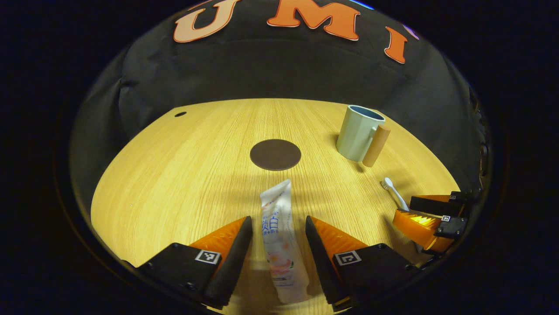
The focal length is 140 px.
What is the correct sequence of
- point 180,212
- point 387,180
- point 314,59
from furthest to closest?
point 314,59 > point 387,180 > point 180,212

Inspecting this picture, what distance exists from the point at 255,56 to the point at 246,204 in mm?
602

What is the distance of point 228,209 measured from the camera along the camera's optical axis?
16.6cm

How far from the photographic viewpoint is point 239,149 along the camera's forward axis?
27.3 centimetres

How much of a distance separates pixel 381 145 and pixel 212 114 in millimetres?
499

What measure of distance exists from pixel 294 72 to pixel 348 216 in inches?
24.63

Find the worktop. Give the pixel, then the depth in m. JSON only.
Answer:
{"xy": [174, 174], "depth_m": 0.205}

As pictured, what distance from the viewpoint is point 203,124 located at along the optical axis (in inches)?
14.60

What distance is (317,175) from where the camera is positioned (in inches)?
8.75

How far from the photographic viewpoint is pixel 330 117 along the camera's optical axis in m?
0.44

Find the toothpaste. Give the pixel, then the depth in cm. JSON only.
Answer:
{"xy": [277, 236], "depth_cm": 12.6}

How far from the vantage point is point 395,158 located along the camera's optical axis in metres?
0.28

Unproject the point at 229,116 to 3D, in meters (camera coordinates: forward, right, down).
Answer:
(0.413, -0.162, -0.166)

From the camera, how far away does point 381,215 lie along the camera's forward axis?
0.16m

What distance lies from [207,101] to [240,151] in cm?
51.4

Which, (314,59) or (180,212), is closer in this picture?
(180,212)

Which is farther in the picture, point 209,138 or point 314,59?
point 314,59

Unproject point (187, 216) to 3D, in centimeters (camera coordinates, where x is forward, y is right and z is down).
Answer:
(14.8, -12.5, 8.5)

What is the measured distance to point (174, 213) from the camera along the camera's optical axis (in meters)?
0.15

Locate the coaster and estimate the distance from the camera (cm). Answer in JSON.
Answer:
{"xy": [276, 154], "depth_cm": 25.9}
